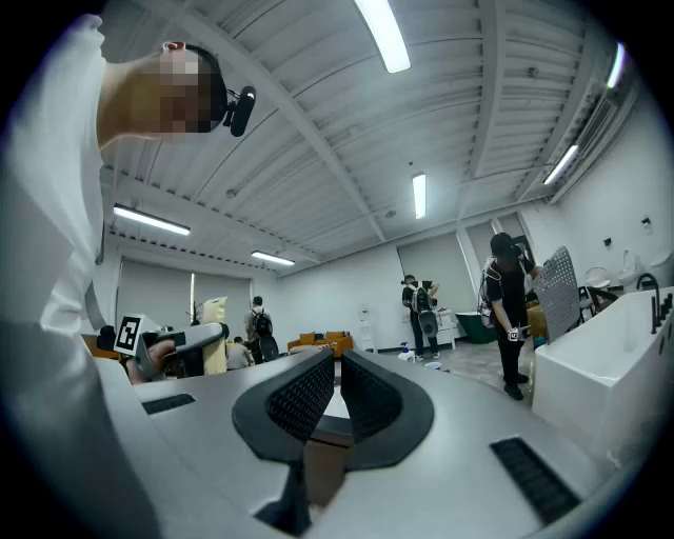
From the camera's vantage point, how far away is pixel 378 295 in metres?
3.877

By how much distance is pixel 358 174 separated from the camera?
195.3 cm

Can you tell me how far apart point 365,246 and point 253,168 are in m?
3.026

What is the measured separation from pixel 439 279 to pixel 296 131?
12.616 ft

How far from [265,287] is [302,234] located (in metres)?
2.569

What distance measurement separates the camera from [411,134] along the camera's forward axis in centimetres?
139.4

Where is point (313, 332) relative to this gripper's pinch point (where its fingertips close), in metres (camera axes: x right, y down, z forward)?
(-0.720, 1.790, 4.380)

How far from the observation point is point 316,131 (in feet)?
4.015

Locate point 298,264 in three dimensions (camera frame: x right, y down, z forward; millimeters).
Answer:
(-1247, -157, 4950)

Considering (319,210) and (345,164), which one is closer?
(345,164)

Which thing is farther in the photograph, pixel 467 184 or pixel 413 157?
pixel 467 184

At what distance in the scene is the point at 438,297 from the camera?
3.313 meters

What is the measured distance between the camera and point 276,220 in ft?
8.585

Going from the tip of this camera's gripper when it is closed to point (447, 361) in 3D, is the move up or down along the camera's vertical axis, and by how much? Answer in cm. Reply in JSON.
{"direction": "down", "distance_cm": 144.2}

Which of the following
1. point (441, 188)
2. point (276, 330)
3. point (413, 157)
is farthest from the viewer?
point (276, 330)

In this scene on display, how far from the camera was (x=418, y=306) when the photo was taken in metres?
2.525

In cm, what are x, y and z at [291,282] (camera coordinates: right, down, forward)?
(-154.0, 42.7, 511.3)

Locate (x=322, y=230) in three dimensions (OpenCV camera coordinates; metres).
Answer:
(-0.314, -0.824, 3.230)

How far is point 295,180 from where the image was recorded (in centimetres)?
188.1

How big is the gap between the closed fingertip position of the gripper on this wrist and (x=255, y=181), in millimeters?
2265

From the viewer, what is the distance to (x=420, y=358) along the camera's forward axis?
2.493m

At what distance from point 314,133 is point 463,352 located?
3.799 m

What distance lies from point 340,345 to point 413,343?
1649 mm

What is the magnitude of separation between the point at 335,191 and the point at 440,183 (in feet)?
5.924

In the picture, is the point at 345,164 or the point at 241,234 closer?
the point at 345,164

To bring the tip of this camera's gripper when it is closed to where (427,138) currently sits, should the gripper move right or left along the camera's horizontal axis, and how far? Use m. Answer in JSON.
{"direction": "right", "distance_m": 1.072}

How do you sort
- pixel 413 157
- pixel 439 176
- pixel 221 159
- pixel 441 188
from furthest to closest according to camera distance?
pixel 441 188
pixel 439 176
pixel 413 157
pixel 221 159
